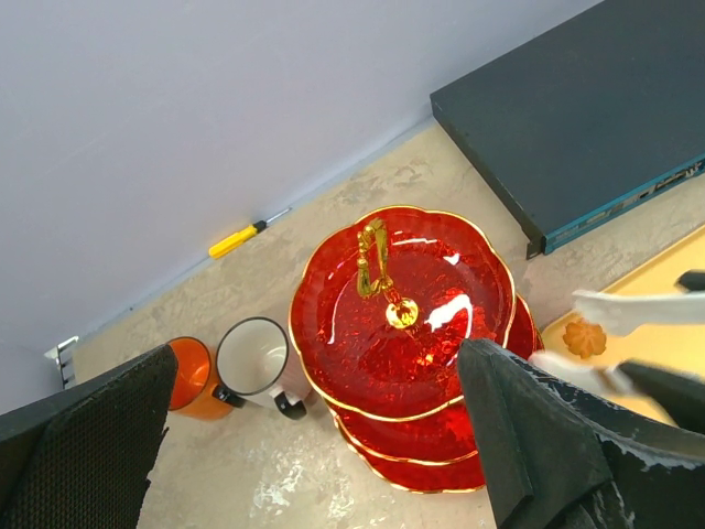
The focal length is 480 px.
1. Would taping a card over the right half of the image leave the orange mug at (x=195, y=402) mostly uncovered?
yes
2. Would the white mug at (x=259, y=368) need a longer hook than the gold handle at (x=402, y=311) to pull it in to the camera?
yes
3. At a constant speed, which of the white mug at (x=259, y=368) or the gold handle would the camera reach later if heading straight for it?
the white mug
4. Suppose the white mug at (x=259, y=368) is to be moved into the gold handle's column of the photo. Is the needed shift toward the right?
yes
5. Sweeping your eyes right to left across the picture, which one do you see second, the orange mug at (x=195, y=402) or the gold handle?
the orange mug
